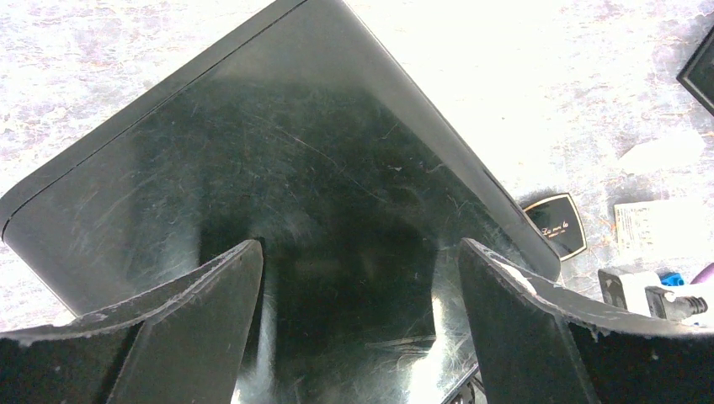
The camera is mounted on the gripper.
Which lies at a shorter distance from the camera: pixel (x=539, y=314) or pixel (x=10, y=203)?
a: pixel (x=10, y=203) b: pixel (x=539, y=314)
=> b
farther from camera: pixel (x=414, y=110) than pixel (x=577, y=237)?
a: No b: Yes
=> a
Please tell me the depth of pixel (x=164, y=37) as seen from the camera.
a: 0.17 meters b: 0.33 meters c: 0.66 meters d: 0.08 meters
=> b
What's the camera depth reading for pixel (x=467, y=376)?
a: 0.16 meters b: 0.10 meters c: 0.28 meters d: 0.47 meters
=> a
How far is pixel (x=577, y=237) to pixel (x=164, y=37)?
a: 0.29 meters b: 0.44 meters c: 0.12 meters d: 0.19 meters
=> b
